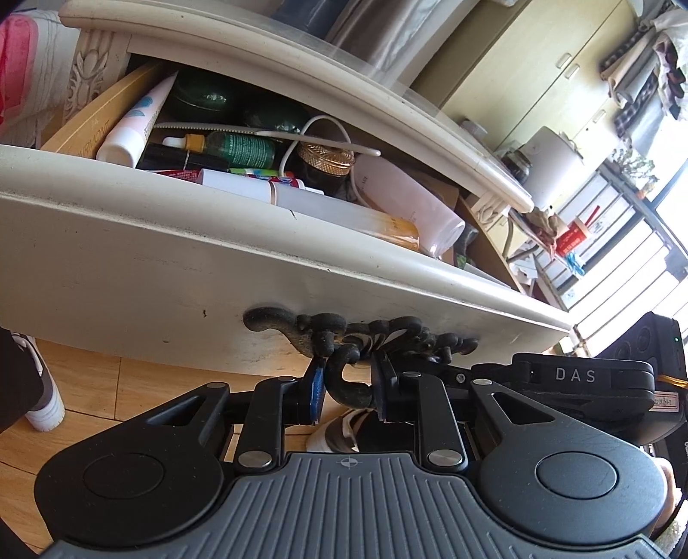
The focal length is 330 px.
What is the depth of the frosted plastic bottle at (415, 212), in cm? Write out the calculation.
Real span: about 12.2 cm
Edge pixels: (356, 159), (452, 245)
Apparent span = sqrt((452 - 356)^2 + (245 - 159)^2) = 129 px
Depth = focal length * real span / apparent span = 330 * 12.2 / 129 = 31.2 cm
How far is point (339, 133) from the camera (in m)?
0.278
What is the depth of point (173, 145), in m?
0.192
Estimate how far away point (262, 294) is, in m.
0.116
